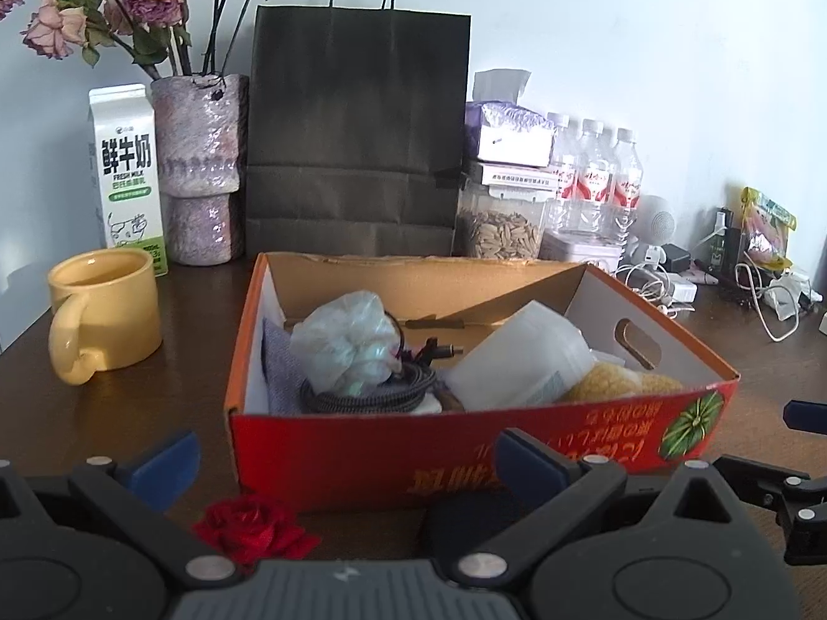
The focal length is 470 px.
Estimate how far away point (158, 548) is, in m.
0.06
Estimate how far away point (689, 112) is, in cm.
57.7
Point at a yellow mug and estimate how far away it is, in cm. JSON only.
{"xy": [104, 313], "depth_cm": 32.1}
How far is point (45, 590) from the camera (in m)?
0.04
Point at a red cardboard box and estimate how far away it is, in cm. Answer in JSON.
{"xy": [475, 444], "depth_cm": 21.6}
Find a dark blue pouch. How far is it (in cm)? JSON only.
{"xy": [466, 522], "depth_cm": 19.9}
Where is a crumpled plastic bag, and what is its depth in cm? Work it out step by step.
Location: (344, 341)
Endpoints: (302, 373), (394, 324)
Size in the image = √((394 - 302)² + (373 - 324)²) = 104 px
True size ≈ 6.2 cm
Distance = focal length × true size / size in the image = 470 × 6.2 / 104 = 28.0 cm
